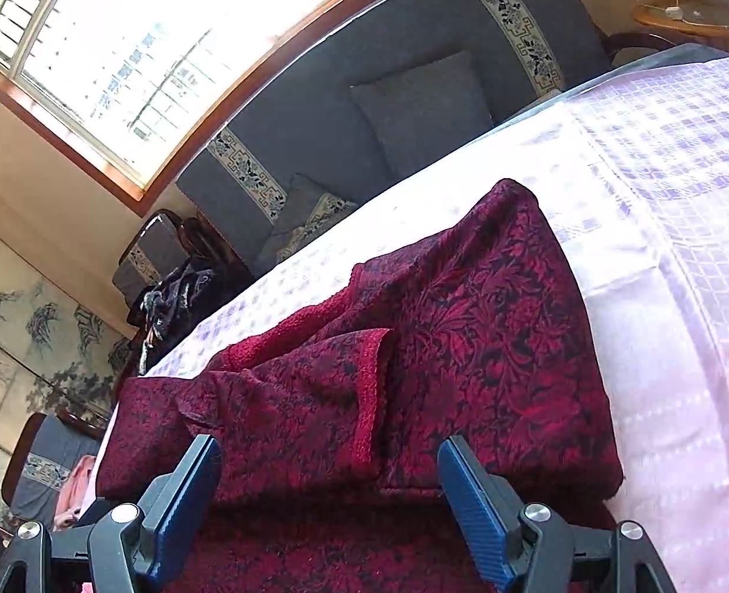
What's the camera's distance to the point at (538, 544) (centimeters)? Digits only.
5.8

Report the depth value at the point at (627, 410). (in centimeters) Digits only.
13.5

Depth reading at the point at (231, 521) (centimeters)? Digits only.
20.4

